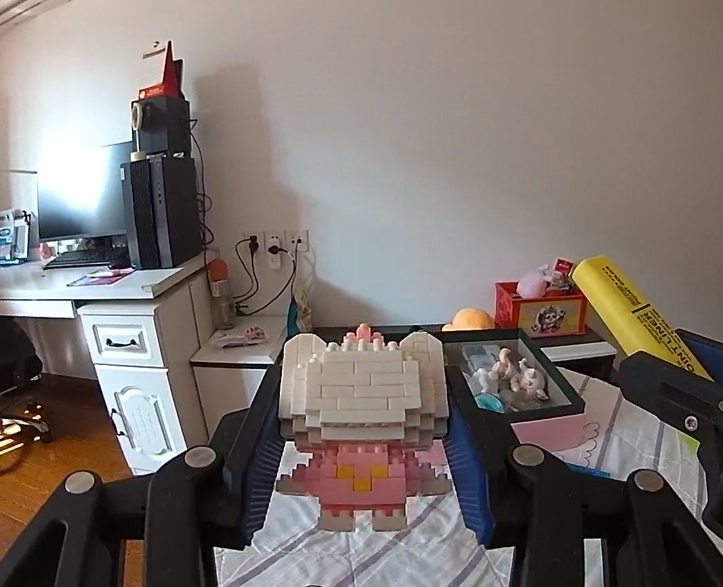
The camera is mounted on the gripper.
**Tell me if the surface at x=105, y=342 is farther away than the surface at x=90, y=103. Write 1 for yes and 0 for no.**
0

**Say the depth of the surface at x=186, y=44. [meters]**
1.38 metres.

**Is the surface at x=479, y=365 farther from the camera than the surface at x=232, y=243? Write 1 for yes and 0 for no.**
0

